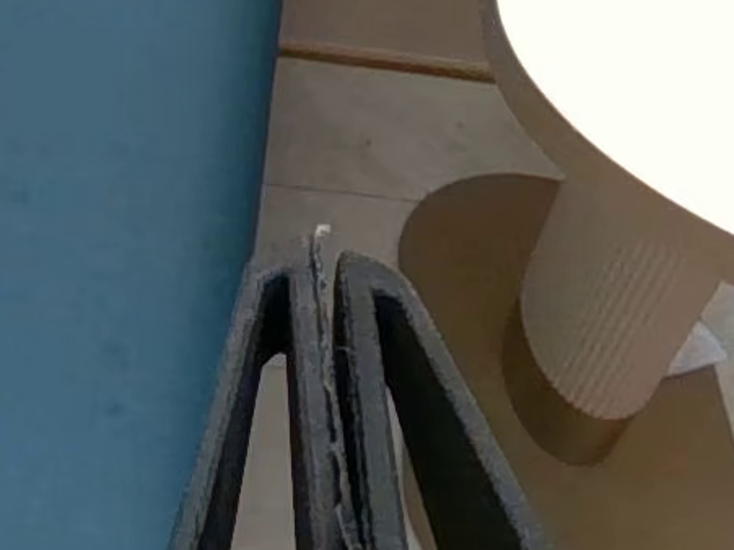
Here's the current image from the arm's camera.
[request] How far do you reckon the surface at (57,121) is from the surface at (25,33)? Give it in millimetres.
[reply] Around 119 millimetres.
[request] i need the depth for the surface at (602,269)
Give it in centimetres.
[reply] Around 103.7 centimetres.
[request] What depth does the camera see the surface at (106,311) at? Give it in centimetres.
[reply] Around 63.7 centimetres.
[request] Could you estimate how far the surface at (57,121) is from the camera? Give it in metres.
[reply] Around 0.756 metres.
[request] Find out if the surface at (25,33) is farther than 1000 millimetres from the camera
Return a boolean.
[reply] False
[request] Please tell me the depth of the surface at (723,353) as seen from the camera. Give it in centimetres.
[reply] Around 138.4 centimetres.
